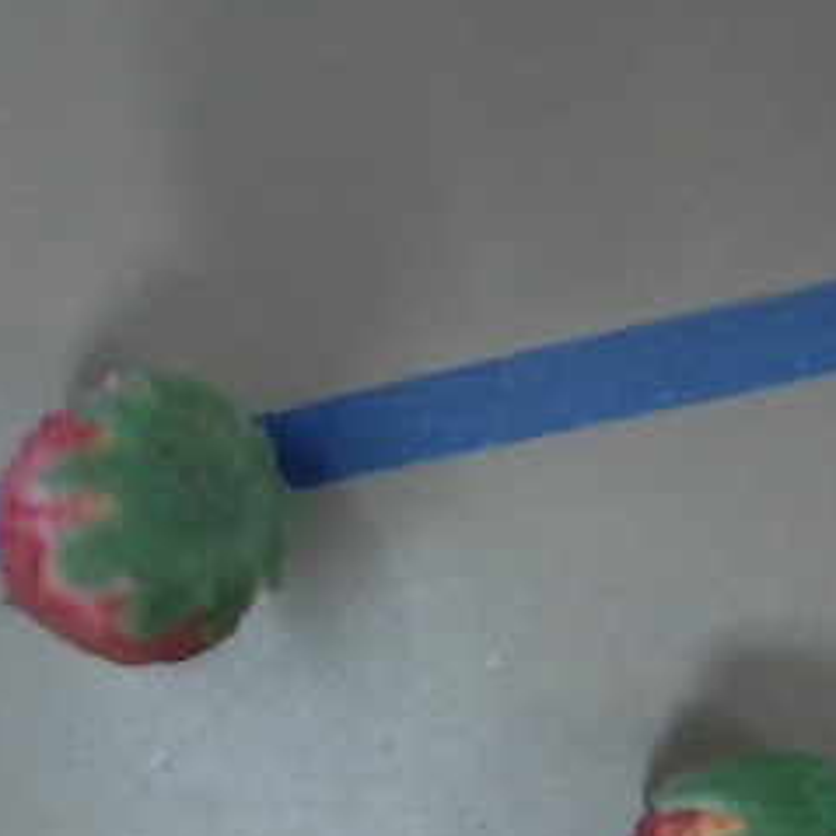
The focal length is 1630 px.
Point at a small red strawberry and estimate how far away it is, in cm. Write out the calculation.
Pixel: (145, 508)
Endpoints: (45, 625), (241, 411)
Apparent size = sqrt((241 - 45)**2 + (625 - 411)**2) = 290 px
Actual size ~ 3.1 cm
Depth = focal length * actual size / apparent size = 1630 * 3.1 / 290 = 17.4 cm
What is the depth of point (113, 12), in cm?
17.4
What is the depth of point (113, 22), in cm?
17.4
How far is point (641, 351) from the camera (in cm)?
17.5
